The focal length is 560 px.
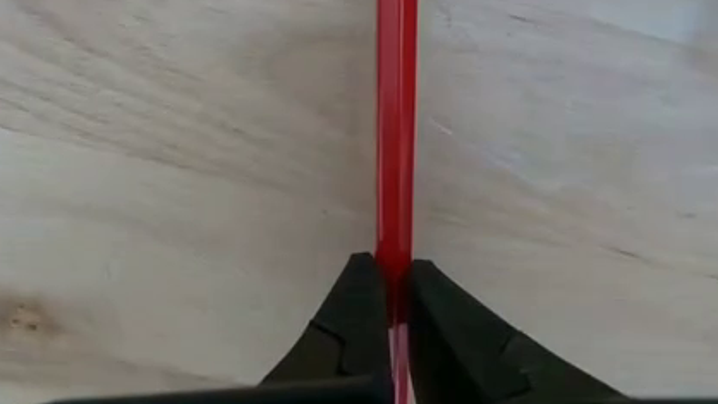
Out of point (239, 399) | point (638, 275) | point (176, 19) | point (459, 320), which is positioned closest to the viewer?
point (239, 399)

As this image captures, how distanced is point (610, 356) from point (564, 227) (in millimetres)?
36

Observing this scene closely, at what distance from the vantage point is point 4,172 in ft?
0.37

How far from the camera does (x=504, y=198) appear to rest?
4.79 inches

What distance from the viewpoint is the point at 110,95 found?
109mm

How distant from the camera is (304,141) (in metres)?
0.12

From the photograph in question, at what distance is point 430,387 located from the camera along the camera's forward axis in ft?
0.28

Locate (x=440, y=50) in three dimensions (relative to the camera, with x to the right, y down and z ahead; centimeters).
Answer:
(1.6, -3.1, 11.2)

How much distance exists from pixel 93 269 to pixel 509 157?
0.304 ft

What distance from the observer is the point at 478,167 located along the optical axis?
0.12 m

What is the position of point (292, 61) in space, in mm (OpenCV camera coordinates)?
(-13, -28, 110)

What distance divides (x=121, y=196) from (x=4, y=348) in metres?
0.04

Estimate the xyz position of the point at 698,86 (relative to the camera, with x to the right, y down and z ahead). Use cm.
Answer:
(7.2, -2.5, 11.8)

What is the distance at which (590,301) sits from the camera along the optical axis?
0.13m

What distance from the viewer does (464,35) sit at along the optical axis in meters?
0.11

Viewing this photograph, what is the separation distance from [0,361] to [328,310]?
0.294 feet

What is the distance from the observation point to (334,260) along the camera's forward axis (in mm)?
123

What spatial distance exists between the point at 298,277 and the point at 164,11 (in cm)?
6.2

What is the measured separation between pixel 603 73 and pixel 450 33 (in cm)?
3.4

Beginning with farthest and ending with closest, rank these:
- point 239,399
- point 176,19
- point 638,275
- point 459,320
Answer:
point 638,275
point 176,19
point 459,320
point 239,399

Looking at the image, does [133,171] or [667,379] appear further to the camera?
[667,379]

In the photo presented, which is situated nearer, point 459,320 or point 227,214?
point 459,320

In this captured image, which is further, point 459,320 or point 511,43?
point 511,43
